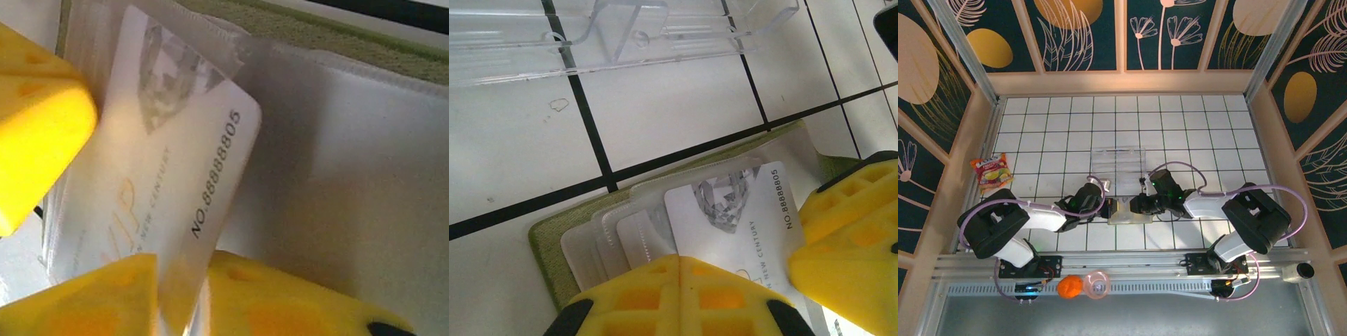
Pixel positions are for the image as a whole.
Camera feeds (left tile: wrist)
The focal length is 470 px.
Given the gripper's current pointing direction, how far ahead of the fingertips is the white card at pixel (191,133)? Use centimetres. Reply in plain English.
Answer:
Along the tool axis, the white card at pixel (191,133) sits beyond the tool tip by 1.2 centimetres.
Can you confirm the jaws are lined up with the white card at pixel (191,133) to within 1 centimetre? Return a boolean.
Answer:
false
